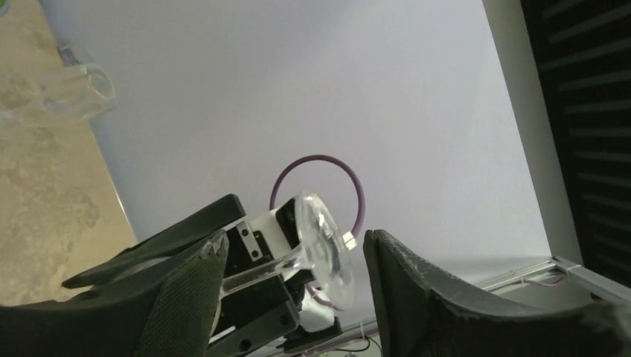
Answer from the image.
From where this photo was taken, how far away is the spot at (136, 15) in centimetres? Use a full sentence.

The depth of the spot at (136, 15) is 73.5 cm.

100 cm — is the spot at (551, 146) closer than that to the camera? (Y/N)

N.

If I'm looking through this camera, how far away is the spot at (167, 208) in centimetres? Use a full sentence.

The estimated depth of the spot at (167, 208) from the camera is 77.7 cm.

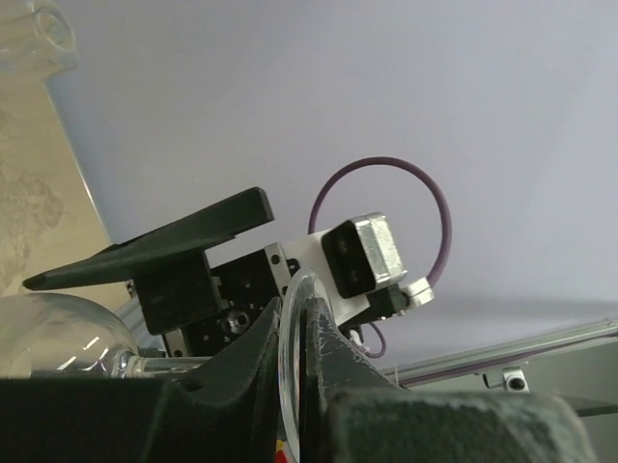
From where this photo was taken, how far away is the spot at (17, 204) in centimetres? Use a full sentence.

The depth of the spot at (17, 204) is 57.0 cm.

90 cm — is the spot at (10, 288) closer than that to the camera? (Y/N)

Y.

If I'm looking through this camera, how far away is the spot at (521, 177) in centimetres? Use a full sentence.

The estimated depth of the spot at (521, 177) from the camera is 67.6 cm.

